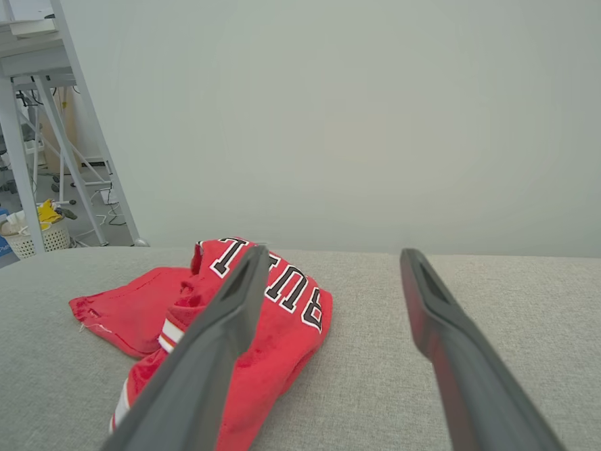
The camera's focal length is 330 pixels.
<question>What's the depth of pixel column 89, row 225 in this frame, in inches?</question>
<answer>Pixel column 89, row 225 sits 72.4 inches from the camera.</answer>
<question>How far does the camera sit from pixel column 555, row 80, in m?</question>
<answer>Pixel column 555, row 80 appears at a camera distance of 0.479 metres.</answer>
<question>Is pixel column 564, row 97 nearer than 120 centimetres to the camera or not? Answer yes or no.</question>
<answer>yes</answer>
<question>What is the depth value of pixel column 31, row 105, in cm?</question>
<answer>In camera coordinates, pixel column 31, row 105 has a depth of 238.7 centimetres.</answer>
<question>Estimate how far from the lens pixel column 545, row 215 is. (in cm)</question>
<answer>Pixel column 545, row 215 lies at roughly 56.8 centimetres from the camera.</answer>
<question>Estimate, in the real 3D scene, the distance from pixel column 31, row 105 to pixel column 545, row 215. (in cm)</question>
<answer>Straight-line distance, pixel column 31, row 105 to pixel column 545, row 215: 305.7 centimetres.</answer>
